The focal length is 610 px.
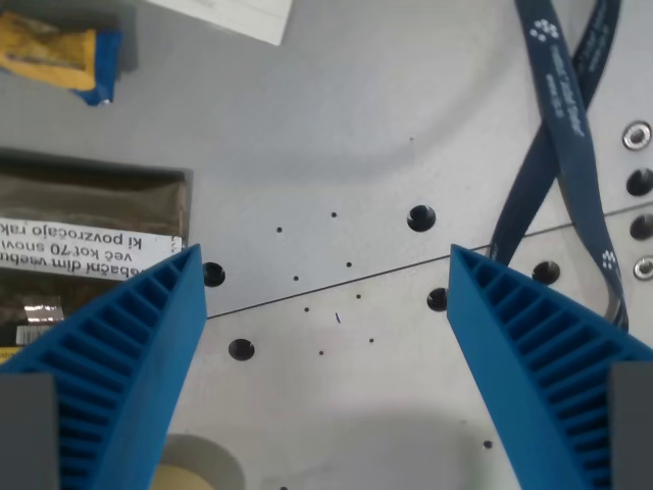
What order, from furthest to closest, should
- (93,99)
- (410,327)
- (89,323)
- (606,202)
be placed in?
(410,327)
(606,202)
(93,99)
(89,323)

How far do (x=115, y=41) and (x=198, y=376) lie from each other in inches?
8.92

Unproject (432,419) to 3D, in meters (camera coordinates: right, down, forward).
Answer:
(0.075, 0.123, 0.454)

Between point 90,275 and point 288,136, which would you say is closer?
point 288,136

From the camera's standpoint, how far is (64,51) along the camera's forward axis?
0.314 metres

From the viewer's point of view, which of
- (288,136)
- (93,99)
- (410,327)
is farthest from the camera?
(410,327)

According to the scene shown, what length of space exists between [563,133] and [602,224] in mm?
69

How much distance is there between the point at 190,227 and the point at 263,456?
19.2cm

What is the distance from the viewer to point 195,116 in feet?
1.175

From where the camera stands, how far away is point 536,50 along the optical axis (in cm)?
34.4

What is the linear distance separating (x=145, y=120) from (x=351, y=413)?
247mm

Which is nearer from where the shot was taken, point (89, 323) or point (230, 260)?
point (89, 323)

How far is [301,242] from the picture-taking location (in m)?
0.393

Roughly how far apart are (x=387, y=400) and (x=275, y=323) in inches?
4.02

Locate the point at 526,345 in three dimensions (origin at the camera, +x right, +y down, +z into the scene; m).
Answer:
(0.036, 0.017, 0.115)

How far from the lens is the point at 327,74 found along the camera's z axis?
0.349 meters

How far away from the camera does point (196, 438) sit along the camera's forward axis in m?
0.459

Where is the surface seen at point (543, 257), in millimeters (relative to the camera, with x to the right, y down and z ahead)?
(139, 4, 402)

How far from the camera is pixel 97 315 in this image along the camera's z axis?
113 mm

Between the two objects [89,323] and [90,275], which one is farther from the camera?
[90,275]

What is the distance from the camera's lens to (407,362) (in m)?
0.433

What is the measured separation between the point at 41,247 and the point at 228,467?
0.212 m

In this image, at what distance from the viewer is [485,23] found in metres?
0.340
